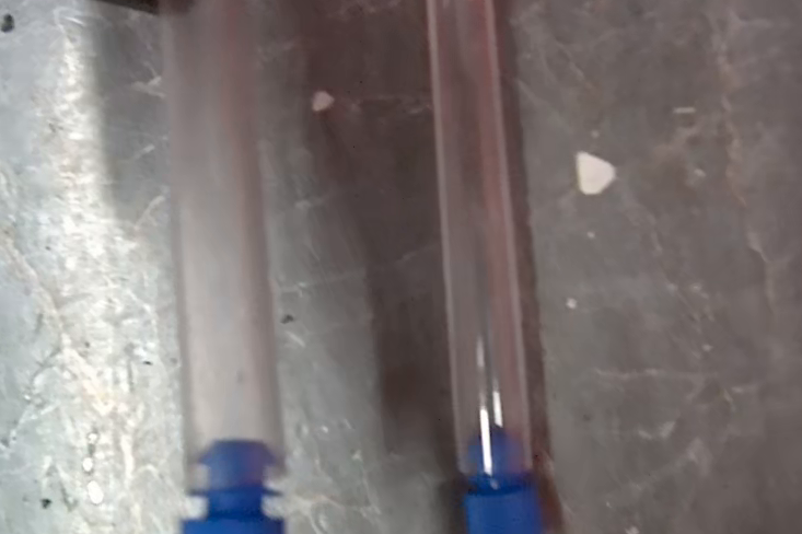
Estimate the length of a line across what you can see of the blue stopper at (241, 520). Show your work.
Real span ~ 1.4 cm
Opposite edges: (189, 519), (284, 522)
Span in the image = sqrt((284 - 189)**2 + (522 - 519)**2) = 95 px
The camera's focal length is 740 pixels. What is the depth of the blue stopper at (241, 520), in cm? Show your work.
Depth = focal length * real span / span in the image = 740 * 1.4 / 95 = 10.9 cm
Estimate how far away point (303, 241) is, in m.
0.17
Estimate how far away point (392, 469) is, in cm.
16.1
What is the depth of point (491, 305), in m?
0.16
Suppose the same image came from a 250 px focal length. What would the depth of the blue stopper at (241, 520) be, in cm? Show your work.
Depth = focal length * real span / span in the image = 250 * 1.4 / 95 = 3.7 cm
